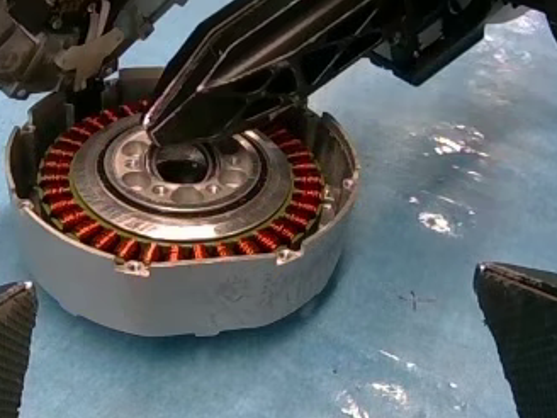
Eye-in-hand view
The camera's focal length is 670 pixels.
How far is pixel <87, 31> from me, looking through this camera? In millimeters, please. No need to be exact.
185 mm
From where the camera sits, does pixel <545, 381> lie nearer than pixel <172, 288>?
yes
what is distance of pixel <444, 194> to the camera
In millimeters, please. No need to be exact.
236 mm
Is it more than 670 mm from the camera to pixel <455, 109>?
no
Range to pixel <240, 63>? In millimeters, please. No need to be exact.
164 mm
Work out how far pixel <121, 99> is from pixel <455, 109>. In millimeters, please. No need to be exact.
140 mm
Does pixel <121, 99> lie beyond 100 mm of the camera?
yes
